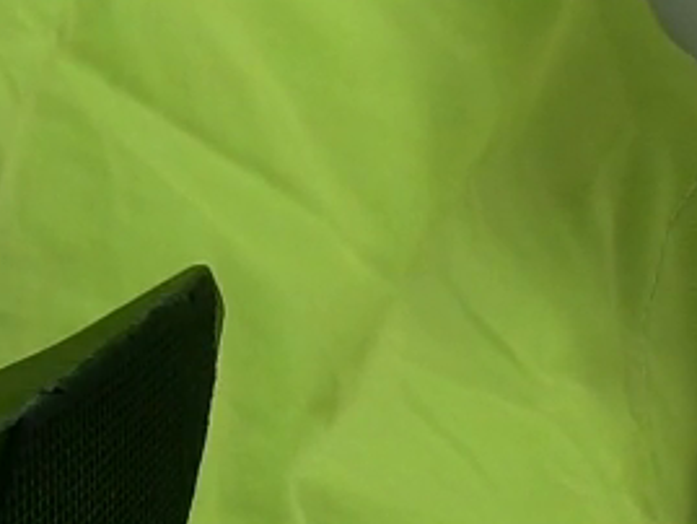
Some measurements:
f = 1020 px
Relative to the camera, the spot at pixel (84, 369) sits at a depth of 11 cm.
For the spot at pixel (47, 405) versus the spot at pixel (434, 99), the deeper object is the spot at pixel (434, 99).
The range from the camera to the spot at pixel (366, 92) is 20 cm.
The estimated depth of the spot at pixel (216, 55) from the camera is 24 cm.
